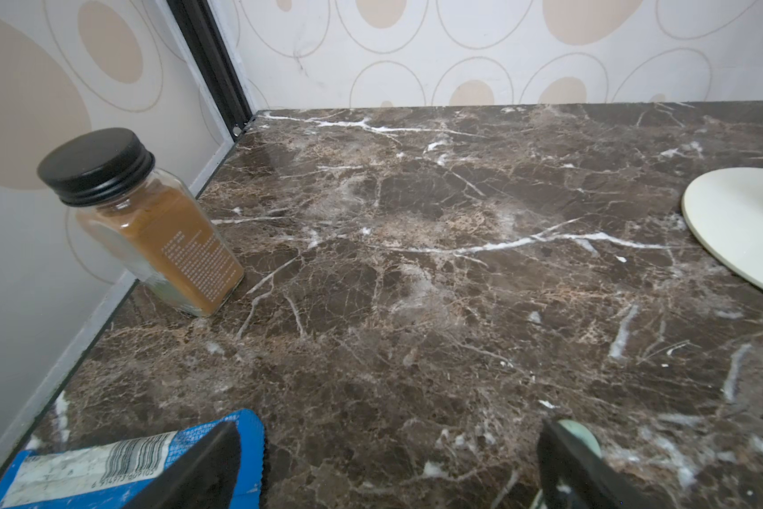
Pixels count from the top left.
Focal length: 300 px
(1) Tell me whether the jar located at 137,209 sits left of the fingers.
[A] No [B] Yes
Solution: [B]
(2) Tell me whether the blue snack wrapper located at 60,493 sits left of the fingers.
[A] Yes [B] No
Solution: [A]
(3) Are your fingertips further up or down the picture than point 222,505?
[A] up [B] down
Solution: [A]
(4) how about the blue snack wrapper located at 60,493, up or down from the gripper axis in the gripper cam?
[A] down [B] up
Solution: [A]
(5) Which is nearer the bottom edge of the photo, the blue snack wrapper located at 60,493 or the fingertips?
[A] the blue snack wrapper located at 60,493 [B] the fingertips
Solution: [A]
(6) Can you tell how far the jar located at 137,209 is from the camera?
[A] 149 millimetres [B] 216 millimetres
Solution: [A]
